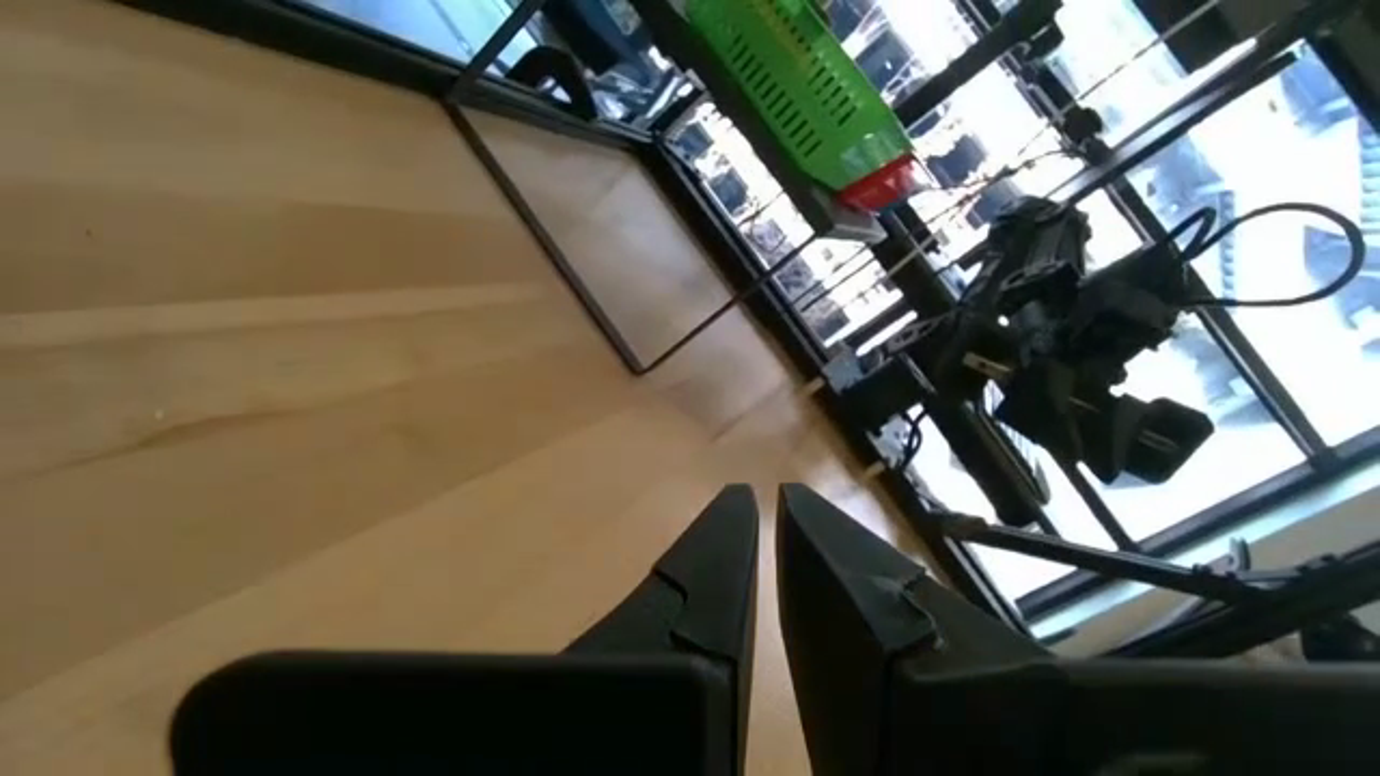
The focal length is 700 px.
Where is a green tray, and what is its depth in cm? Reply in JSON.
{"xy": [816, 100], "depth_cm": 38.5}
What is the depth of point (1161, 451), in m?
0.50
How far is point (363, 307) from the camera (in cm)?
28.8
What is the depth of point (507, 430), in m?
0.31
